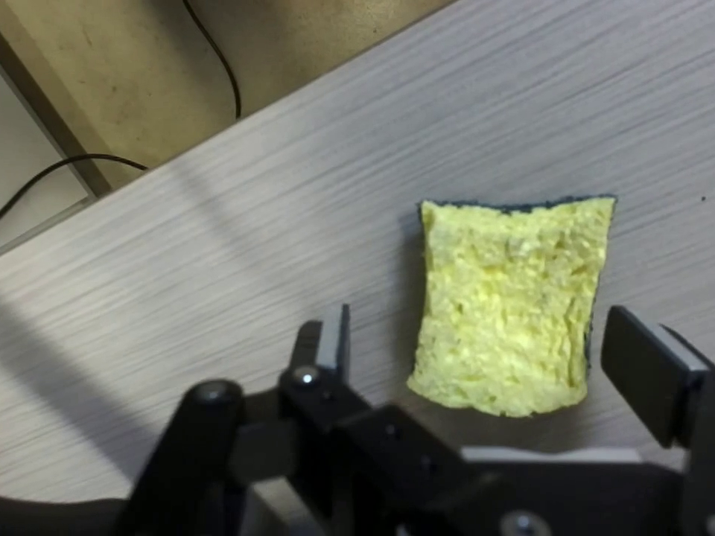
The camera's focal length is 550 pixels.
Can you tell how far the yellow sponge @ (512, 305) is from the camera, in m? 0.152m.
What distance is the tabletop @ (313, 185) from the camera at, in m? 0.164m.
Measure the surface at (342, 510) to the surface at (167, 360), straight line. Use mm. 117mm.
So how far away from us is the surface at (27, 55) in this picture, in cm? 108.7cm.
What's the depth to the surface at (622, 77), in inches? 5.6in.
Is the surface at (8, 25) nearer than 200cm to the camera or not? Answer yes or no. Yes.
